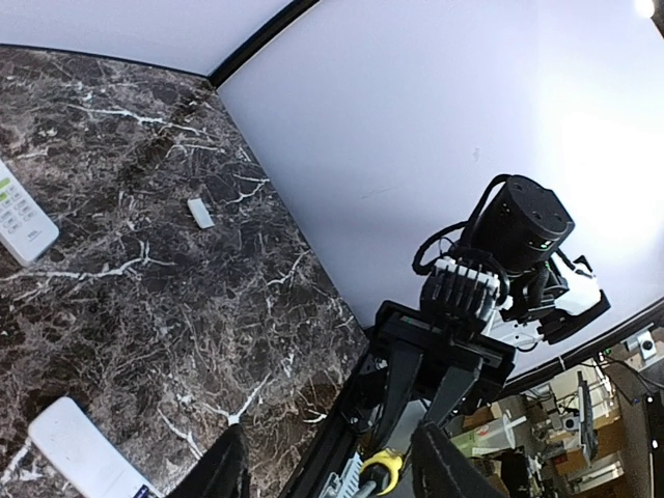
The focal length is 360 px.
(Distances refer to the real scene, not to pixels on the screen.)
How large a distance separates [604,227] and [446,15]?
55.0 centimetres

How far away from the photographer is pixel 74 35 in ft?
1.329

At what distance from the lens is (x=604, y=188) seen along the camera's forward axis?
56.3cm

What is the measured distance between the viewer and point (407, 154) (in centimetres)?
70.6

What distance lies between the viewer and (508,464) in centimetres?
264.9

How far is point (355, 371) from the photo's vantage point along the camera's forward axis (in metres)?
0.646

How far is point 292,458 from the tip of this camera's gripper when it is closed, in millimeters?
393

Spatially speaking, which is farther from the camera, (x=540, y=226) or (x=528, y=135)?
(x=528, y=135)

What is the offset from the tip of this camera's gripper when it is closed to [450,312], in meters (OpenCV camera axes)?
(0.059, -0.024, 0.070)

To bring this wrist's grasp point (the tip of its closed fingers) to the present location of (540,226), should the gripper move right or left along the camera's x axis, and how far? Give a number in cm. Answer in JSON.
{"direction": "right", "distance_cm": 14.0}

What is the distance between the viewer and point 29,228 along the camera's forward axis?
0.262 meters

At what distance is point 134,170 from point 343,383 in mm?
486

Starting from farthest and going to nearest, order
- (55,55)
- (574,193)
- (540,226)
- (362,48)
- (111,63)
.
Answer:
(362,48) → (574,193) → (111,63) → (55,55) → (540,226)

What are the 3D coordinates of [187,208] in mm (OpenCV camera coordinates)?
(-200, -62, 497)

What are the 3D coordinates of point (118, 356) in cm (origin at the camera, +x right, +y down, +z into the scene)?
(-20.4, 10.6, 30.5)

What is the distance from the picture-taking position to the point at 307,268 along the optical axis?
0.697m

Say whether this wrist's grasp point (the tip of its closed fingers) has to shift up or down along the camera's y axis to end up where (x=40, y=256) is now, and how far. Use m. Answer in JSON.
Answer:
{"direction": "up", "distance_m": 0.048}

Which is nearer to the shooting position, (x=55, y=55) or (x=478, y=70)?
(x=55, y=55)

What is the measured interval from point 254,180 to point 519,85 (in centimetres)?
57.1

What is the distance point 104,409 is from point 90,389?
2.2 centimetres

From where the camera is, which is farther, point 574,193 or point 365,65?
point 365,65

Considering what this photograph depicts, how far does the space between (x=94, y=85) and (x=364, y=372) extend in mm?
688

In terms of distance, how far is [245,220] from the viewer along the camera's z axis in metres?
0.604

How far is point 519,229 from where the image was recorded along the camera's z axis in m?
0.214

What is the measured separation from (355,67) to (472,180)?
0.344m

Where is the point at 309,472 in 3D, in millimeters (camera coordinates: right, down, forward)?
(-18, 305, 424)

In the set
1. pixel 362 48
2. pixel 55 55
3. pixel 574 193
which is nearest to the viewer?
pixel 55 55
